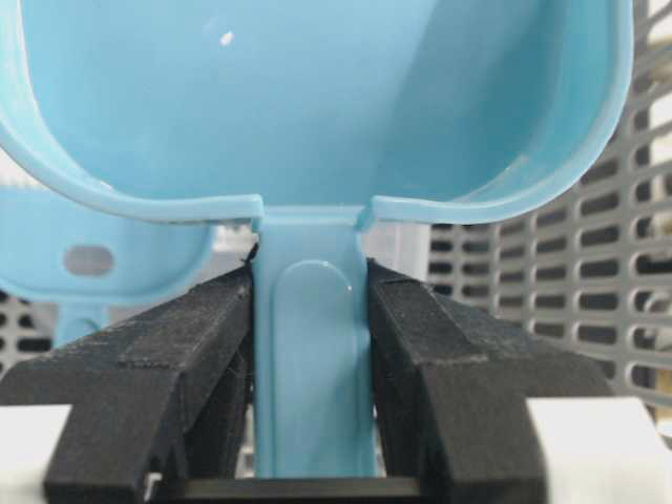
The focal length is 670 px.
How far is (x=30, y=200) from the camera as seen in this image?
32.7cm

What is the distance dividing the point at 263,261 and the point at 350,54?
0.08 m

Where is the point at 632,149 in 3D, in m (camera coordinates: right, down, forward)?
(0.147, -0.047, 0.318)

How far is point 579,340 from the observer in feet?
1.13

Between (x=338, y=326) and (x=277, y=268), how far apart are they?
1.7 centimetres

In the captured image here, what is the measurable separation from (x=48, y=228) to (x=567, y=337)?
0.27 metres

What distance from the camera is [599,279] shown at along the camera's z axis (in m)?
0.33

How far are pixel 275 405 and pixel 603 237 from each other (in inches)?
10.71

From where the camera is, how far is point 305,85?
7.19 inches

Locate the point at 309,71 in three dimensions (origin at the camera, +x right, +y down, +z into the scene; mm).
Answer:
(-4, -48, 183)

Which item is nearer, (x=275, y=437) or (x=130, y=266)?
(x=275, y=437)

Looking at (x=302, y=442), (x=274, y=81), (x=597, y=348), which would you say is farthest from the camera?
(x=597, y=348)

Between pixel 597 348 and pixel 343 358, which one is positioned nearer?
pixel 343 358

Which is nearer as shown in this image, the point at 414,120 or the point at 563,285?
the point at 414,120

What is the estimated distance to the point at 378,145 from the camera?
18.4cm

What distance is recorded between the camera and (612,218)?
0.33 metres

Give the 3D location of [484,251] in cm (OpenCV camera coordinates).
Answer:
(10.6, 0.2, 44.0)

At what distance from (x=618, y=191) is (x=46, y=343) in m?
0.32

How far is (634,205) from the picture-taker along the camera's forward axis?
312 millimetres

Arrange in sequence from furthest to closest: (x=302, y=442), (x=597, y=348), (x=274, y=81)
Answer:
(x=597, y=348), (x=274, y=81), (x=302, y=442)

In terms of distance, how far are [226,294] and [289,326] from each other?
1.8 cm

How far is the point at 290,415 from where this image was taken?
0.13 m

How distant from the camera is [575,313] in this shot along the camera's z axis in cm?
34.3
